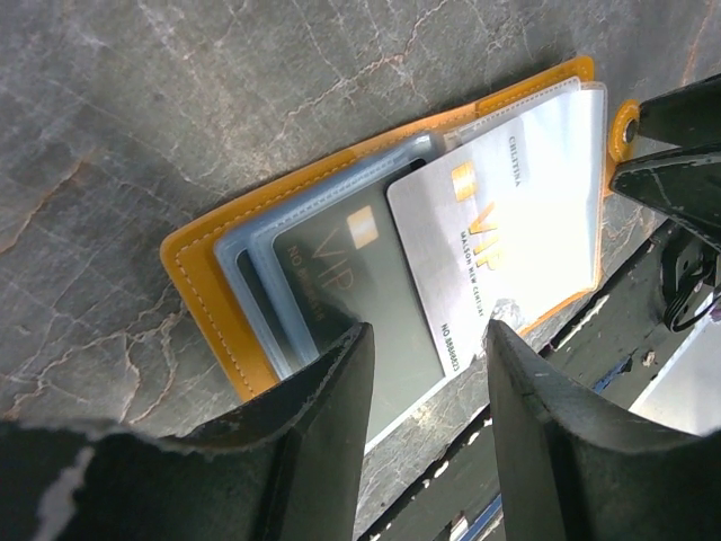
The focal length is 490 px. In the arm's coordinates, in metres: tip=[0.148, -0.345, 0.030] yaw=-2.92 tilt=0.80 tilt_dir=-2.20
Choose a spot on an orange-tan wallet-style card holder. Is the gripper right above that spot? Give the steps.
Orange-tan wallet-style card holder: at (188, 258)
Where the gripper would land: (401, 316)
Gap right in the image ≈ -0.058 m
Gap up in the image ≈ 0.034 m
Image right, in the arm's axes = (cos(yaw), sin(yaw)) = (cos(-2.92), sin(-2.92)) = (-0.976, -0.220)
Image up, in the arm's axes = (-sin(yaw), cos(yaw)) = (0.220, -0.976)
Move = gap right × image right + gap up × image up = -0.058 × (-0.976, -0.220) + 0.034 × (0.220, -0.976) = (0.064, -0.020) m
New position = tip + move = (0.148, -0.345) + (0.064, -0.020) = (0.212, -0.365) m
Distance to move = √(0.064² + (-0.020)²) = 0.067 m
Lined up (within 0.02 m)? 0.067 ≥ 0.02, so no
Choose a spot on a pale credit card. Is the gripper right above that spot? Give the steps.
Pale credit card: at (497, 214)
Where the gripper would land: (401, 316)
Gap right in the image ≈ 0.038 m
Gap up in the image ≈ 0.028 m
Image right, in the arm's axes = (cos(yaw), sin(yaw)) = (cos(-2.92), sin(-2.92)) = (-0.976, -0.220)
Image up, in the arm's axes = (-sin(yaw), cos(yaw)) = (0.220, -0.976)
Move = gap right × image right + gap up × image up = 0.038 × (-0.976, -0.220) + 0.028 × (0.220, -0.976) = (-0.031, -0.036) m
New position = tip + move = (0.148, -0.345) + (-0.031, -0.036) = (0.117, -0.381) m
Distance to move = √((-0.031)² + (-0.036)²) = 0.048 m
Lined up (within 0.02 m)? 0.048 ≥ 0.02, so no
